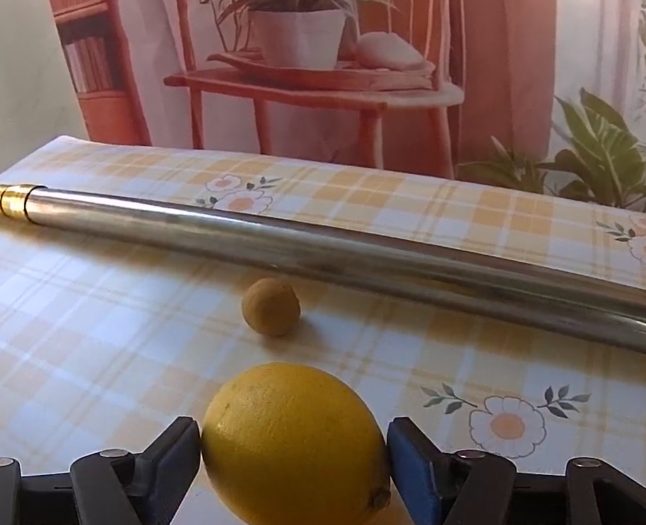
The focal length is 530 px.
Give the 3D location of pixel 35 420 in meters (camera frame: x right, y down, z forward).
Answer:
(-0.136, 0.073, 0.216)

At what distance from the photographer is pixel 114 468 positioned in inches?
3.63

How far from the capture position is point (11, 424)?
21.4cm

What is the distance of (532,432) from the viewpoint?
18.9 cm

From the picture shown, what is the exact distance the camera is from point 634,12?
443mm

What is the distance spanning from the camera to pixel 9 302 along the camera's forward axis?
293mm

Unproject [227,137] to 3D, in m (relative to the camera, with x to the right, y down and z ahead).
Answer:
(-0.151, -0.202, 0.826)

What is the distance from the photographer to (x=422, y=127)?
662 mm

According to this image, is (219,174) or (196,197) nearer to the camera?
(196,197)

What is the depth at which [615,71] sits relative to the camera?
49.6 centimetres

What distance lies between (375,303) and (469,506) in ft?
0.61

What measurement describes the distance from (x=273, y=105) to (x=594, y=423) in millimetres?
660

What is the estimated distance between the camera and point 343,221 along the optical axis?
32.8cm

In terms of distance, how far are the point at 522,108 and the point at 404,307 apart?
44.1cm

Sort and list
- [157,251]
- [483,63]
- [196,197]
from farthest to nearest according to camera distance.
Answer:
1. [483,63]
2. [196,197]
3. [157,251]

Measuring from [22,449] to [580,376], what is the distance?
251 millimetres

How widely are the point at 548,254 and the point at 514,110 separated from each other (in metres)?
0.38

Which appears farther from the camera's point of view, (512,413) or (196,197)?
(196,197)

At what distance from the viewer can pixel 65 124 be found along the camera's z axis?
1173 millimetres

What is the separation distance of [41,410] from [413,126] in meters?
0.57

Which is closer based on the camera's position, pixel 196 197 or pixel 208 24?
pixel 196 197

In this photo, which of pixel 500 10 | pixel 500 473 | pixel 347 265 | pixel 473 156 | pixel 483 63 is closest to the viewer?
pixel 500 473

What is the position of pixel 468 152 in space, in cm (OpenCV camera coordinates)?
(18.8, -14.2, 65.6)
